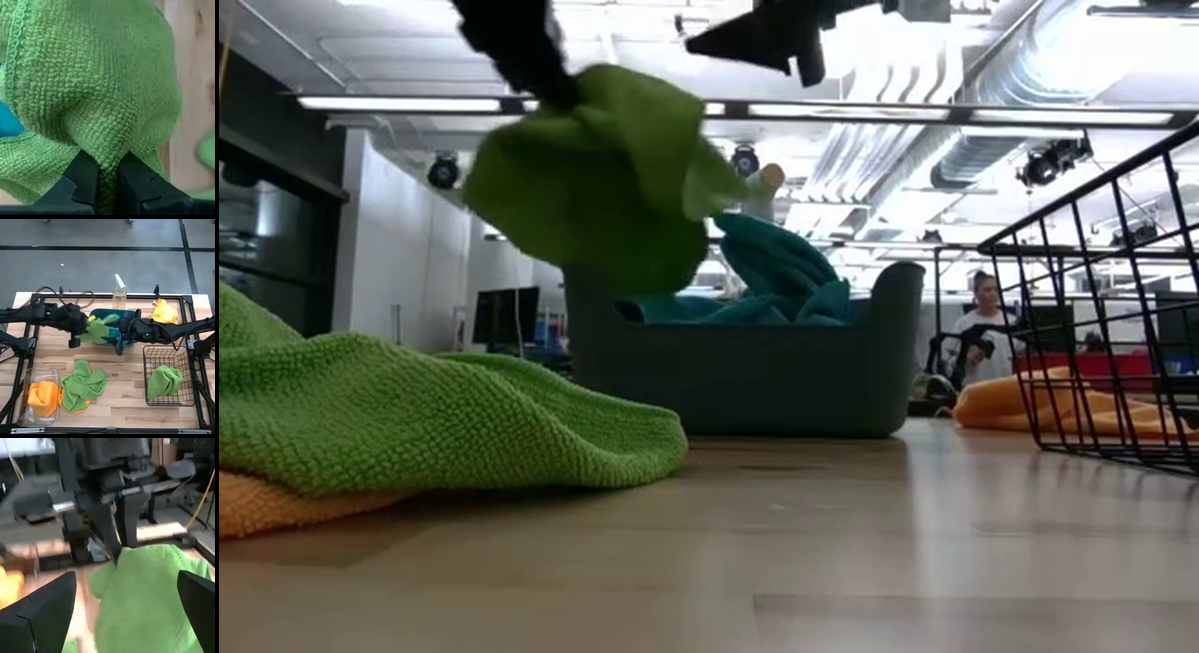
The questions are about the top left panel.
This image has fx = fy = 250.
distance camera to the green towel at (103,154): 8.7 cm
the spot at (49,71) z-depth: 9.1 cm
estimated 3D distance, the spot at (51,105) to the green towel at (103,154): 2.7 cm
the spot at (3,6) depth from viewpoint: 10.0 cm
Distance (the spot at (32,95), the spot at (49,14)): 3.3 cm
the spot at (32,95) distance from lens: 9.1 cm
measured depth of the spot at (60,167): 10.6 cm
